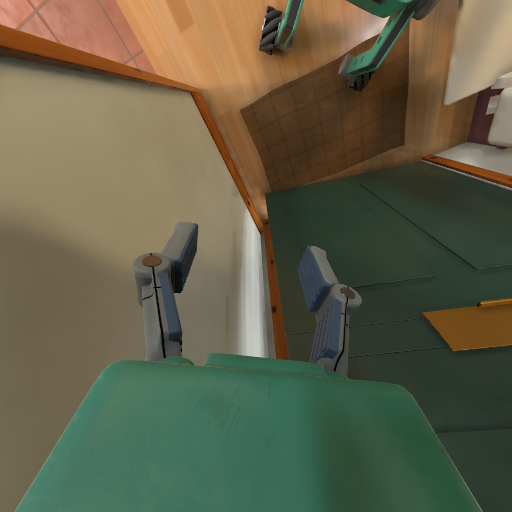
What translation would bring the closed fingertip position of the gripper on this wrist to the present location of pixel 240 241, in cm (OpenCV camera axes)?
(-5.5, -5.4, 57.9)

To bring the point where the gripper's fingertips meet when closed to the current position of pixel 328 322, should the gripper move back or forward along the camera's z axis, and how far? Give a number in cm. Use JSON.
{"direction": "back", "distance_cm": 4.5}

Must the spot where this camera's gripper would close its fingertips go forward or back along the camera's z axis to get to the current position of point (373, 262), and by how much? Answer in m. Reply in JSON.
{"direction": "forward", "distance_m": 0.399}

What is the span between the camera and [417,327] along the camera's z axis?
1.246 ft

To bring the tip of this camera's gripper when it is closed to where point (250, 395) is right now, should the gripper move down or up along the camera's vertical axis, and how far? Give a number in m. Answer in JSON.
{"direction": "down", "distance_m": 0.028}

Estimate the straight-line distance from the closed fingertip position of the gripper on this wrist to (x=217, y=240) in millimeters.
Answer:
398

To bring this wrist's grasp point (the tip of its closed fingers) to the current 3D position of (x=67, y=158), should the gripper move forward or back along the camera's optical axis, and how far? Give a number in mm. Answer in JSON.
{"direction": "forward", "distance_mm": 78}

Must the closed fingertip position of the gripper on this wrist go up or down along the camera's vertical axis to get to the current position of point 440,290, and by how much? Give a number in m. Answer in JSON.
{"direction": "down", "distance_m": 0.079}

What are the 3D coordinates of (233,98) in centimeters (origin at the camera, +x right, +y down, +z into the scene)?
(-10.0, -70.3, 84.5)

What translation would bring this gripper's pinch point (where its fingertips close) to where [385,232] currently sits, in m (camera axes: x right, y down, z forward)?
(0.422, -0.076, 0.486)

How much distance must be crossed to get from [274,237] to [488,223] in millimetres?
632

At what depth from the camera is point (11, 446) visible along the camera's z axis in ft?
0.379

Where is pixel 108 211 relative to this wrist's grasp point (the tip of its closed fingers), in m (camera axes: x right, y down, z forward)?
(-0.177, -0.054, 0.104)

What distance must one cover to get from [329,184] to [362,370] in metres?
0.916

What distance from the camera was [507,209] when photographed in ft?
1.906

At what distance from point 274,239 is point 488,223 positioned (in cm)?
63.1

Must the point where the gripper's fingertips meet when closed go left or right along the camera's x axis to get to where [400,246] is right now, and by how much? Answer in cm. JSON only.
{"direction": "right", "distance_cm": 42.4}

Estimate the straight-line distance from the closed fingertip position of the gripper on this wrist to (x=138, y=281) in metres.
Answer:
0.067

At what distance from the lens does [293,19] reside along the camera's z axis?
540 millimetres

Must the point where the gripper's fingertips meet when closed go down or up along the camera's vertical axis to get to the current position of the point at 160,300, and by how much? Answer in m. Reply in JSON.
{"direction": "down", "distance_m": 0.017}
